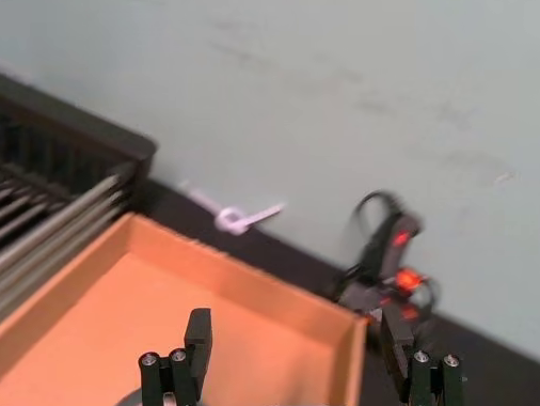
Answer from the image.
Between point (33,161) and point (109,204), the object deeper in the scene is point (33,161).
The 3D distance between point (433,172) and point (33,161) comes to 344 millimeters.
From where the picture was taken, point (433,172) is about 349 millimeters away.
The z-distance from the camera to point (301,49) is 340 millimeters.
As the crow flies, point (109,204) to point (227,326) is 126 millimeters.
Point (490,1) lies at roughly 282 millimeters from the camera.
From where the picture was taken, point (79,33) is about 404 millimeters away.
